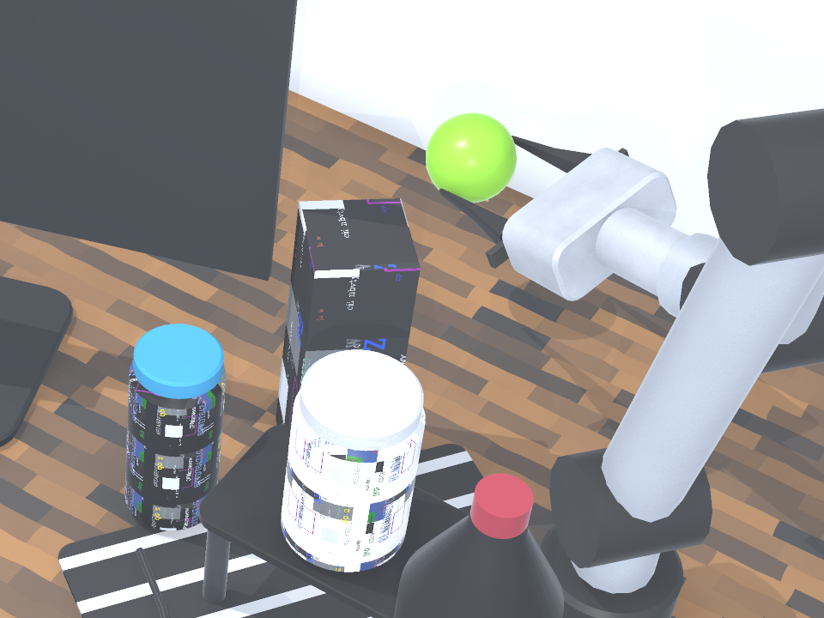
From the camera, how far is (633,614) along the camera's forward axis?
52.45 inches

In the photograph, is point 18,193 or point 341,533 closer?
point 341,533

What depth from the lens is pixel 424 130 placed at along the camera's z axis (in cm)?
171.5

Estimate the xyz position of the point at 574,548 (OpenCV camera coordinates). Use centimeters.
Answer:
(10.6, 15.6, 131.7)

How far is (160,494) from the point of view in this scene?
4.431 feet

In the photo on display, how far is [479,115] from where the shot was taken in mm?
1481

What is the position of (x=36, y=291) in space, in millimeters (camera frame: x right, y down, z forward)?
(-283, -13, 1528)

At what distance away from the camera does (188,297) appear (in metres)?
1.558

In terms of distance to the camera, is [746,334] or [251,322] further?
[251,322]

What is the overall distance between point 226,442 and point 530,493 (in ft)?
1.544

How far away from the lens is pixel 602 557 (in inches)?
50.82

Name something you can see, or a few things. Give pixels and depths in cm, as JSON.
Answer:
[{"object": "jar", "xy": [352, 460], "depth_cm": 119.4}]

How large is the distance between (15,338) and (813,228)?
0.685 m

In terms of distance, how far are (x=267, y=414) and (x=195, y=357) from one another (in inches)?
7.23

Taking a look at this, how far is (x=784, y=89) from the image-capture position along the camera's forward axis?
4.965 ft

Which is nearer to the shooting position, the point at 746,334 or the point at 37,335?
the point at 746,334

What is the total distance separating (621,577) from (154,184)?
40.0 centimetres

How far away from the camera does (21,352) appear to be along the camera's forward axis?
148.0 cm
